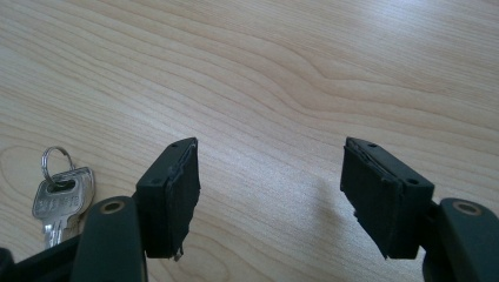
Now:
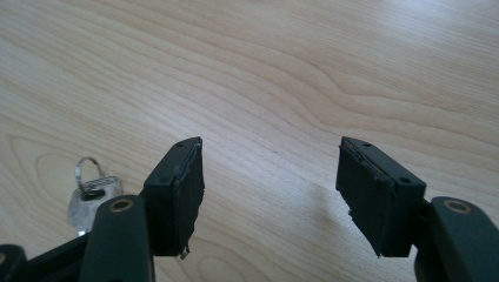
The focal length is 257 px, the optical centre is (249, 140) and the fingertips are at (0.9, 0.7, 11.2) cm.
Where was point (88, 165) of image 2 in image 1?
[56, 156]
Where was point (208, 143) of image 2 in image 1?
[188, 131]
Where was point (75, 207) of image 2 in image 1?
[41, 200]
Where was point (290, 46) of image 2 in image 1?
[269, 33]
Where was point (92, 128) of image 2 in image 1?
[62, 118]
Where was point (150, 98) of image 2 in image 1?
[125, 86]
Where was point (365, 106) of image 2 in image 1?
[346, 89]
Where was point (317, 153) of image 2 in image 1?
[299, 137]
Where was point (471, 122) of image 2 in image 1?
[448, 103]
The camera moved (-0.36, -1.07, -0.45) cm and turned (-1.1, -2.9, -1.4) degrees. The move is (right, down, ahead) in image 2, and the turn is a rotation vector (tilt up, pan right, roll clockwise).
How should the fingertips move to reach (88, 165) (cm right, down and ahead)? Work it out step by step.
In image 1: (56, 156)
Lens distortion: small
With the camera's turn undone = (56, 156) rotated by (1.1, 2.9, 1.4) degrees = (76, 146)
Shift in y = 146 - 165 = -19 px
Pixels from centre = 146 - 140 = 6 px
Depth = (focal length * move down - pixels from centre * move ahead) / shift = (257 * (-1.07) - 6 * (-0.45)) / (-19) = (-274.99 - (-2.7)) / (-19) = -272.29 / (-19) = 14.3 cm
Right of the camera = (x - centre x) * depth / focal length = (88 - 249) * 14.3 / 257 = -9.0 cm
Down from the camera = (y - centre y) * depth / focal length = (165 - 140) * 14.3 / 257 = 1.4 cm
From the fingertips = (right, down, depth) - fingertips = (-9.0, 1.4, 14.3) - (0.9, 0.7, 11.2) = (-9.9, 0.7, 3.1) cm
Between the fingers? no
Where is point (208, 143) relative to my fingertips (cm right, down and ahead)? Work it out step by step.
In image 1: (188, 131)
Lens distortion: small
With the camera's turn undone = (188, 131) rotated by (1.1, 2.9, 1.4) degrees = (202, 125)
Shift in y = 125 - 143 = -18 px
Pixels from centre = 125 - 140 = -15 px
Depth = (focal length * move down - pixels from centre * move ahead) / shift = (257 * (-1.07) - (-15) * (-0.45)) / (-18) = (-274.99 - 6.75) / (-18) = -281.74 / (-18) = 15.7 cm
Right of the camera = (x - centre x) * depth / focal length = (208 - 249) * 15.7 / 257 = -2.5 cm
Down from the camera = (y - centre y) * depth / focal length = (143 - 140) * 15.7 / 257 = 0.2 cm
From the fingertips = (right, down, depth) - fingertips = (-2.5, 0.2, 15.7) - (0.9, 0.7, 11.2) = (-3.4, -0.5, 4.5) cm
Between the fingers? no
